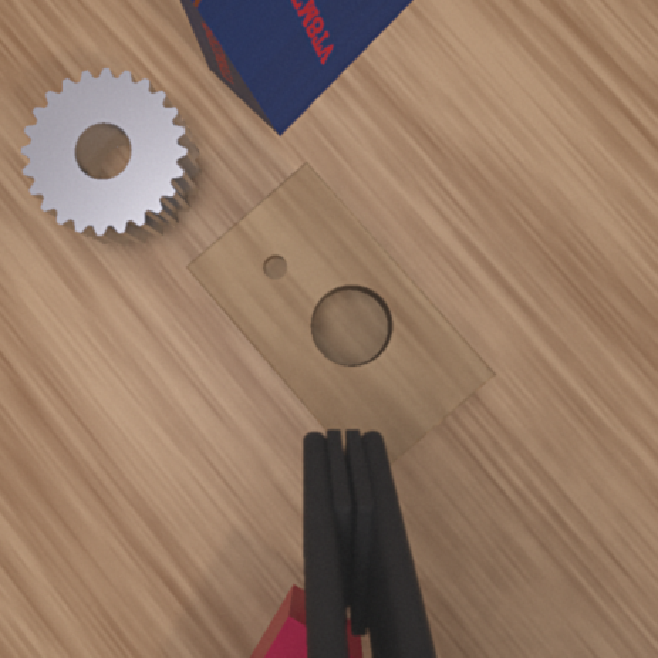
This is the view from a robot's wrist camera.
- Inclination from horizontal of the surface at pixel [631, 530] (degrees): 0°
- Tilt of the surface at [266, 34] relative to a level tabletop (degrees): 63°
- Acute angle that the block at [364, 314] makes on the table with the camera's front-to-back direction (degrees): 41°
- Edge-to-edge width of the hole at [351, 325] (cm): 2cm
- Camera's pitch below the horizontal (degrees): 88°
